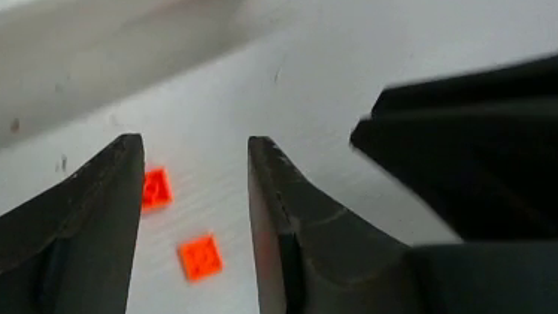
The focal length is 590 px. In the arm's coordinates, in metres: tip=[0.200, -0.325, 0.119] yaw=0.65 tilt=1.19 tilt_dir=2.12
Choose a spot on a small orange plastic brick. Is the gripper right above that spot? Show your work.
Small orange plastic brick: at (200, 259)
Where the gripper would land: (152, 194)
Gap right in the picture ≈ 0.023 m
Gap up in the picture ≈ -0.026 m
Picture right, in the arm's axes = (cos(yaw), sin(yaw)) = (cos(0.65), sin(0.65)) = (0.796, 0.605)
Picture up, in the arm's axes = (-sin(yaw), cos(yaw)) = (-0.605, 0.796)
Move = gap right × picture right + gap up × picture up = 0.023 × (0.796, 0.605) + (-0.026) × (-0.605, 0.796) = (0.034, -0.007) m
Goal = tip + move = (0.200, -0.325) + (0.034, -0.007) = (0.234, -0.332) m
Length of the move = √(0.034² + (-0.007)²) = 0.035 m
Lined up (within 0.02 m)? 0.035 ≥ 0.02, so no
